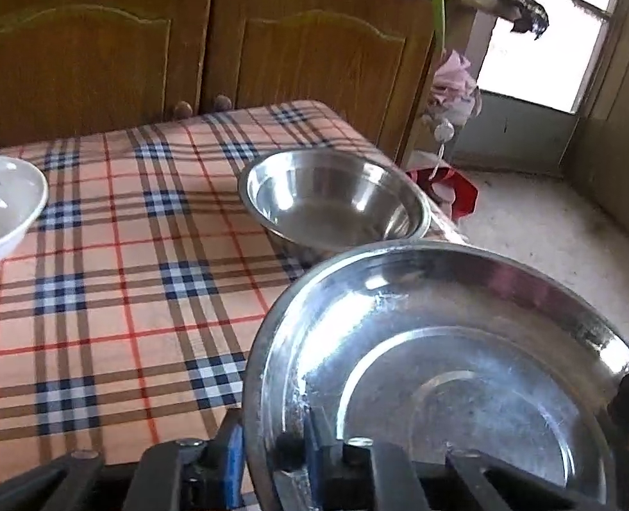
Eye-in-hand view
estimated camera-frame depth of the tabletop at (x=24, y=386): 25.4 centimetres
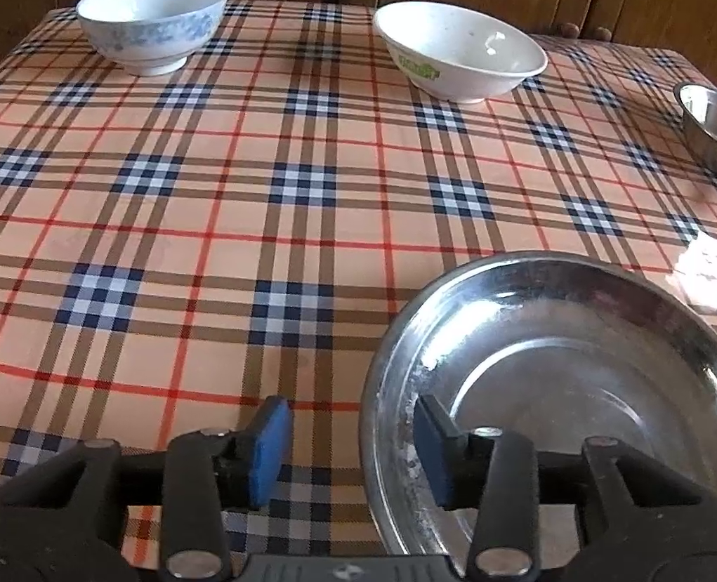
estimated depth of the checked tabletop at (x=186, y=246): 27.7 centimetres
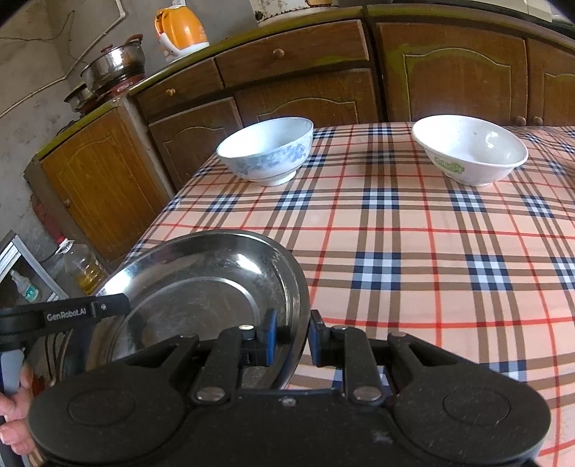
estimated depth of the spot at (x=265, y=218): 30.4 centimetres
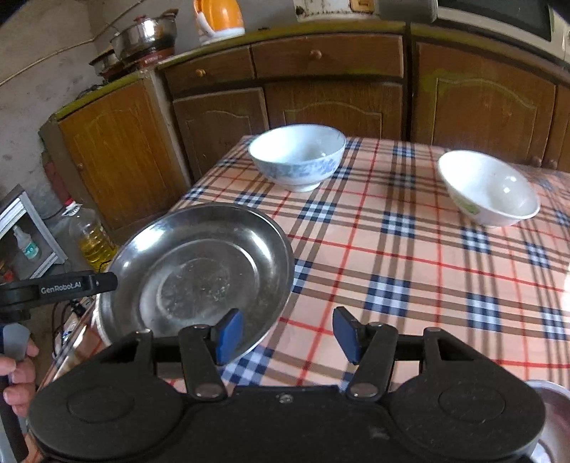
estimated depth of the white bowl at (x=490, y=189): 29.2 centimetres
